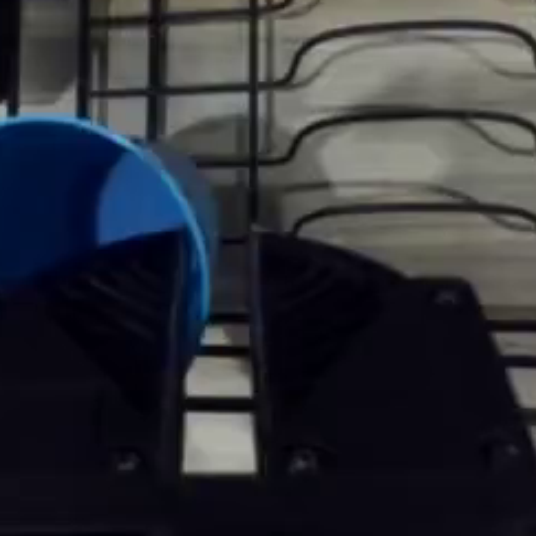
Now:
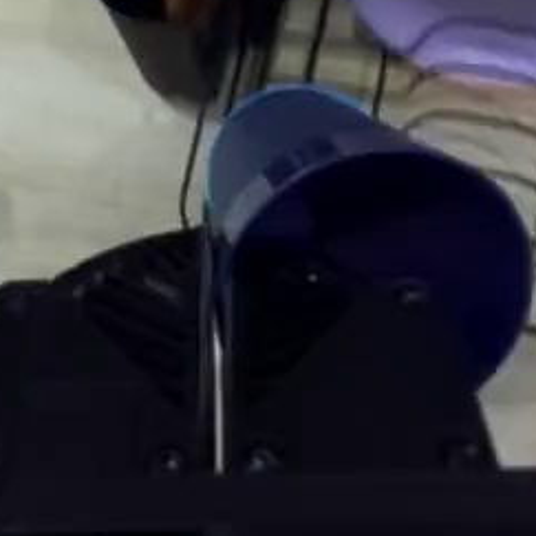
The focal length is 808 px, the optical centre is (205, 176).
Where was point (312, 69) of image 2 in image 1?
out of view
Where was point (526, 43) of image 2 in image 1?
out of view
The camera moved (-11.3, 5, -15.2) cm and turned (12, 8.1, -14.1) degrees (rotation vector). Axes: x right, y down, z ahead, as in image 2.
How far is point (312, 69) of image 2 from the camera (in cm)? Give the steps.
In image 1: out of view, so can't triangulate
Depth ≈ 46.2 cm
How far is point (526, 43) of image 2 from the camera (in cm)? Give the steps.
In image 1: out of view, so can't triangulate
Depth ≈ 43.5 cm
